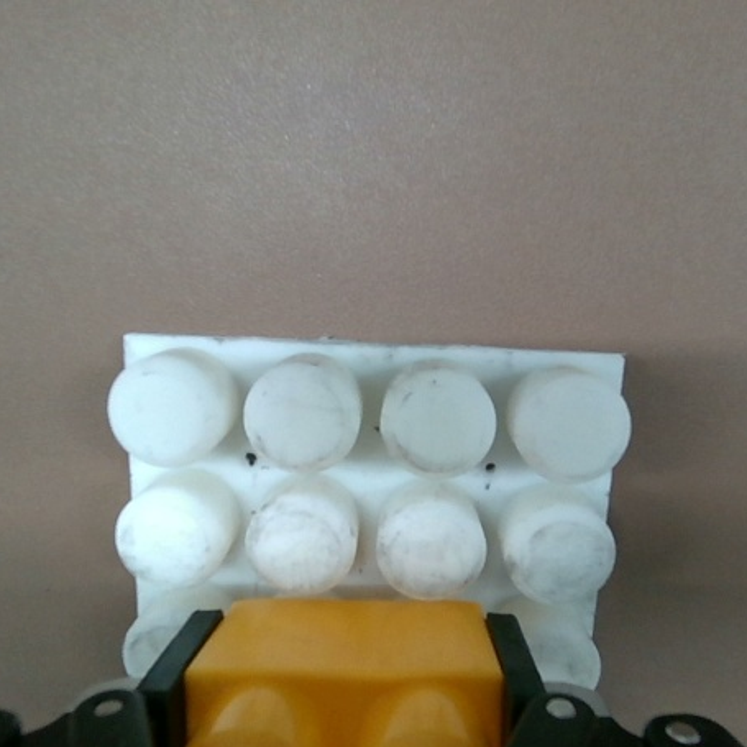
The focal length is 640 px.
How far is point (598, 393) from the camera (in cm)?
14.7
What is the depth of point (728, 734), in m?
0.103
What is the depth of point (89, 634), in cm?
18.5
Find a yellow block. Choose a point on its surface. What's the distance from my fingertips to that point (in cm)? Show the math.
Where the fingertips would meet: pixel (354, 641), depth ≈ 16.4 cm
Yellow block: pixel (314, 693), depth ≈ 11.9 cm
Ahead = object depth - fingertip depth = 11.9 - 16.4 = -4.5 cm
Right of the fingertips ≈ -0.5 cm
Down from the fingertips ≈ -0.7 cm
Total distance = √(ahead² + right² + down²) = √((-4.5)² + (-0.5)² + (-0.7)²) = 4.6 cm
